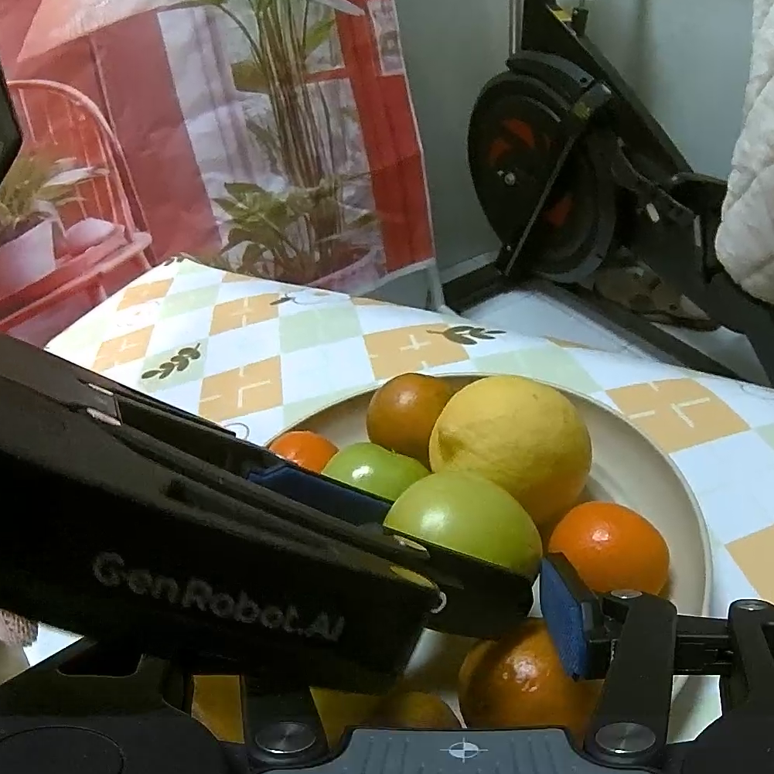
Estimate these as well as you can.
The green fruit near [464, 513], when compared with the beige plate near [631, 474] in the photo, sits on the left.
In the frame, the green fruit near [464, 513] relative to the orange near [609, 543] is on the left.
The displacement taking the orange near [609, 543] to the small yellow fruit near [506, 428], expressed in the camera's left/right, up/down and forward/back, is 3.3 centimetres left, 3.7 centimetres up and 1.2 centimetres forward.
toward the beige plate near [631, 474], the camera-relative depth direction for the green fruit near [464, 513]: farther
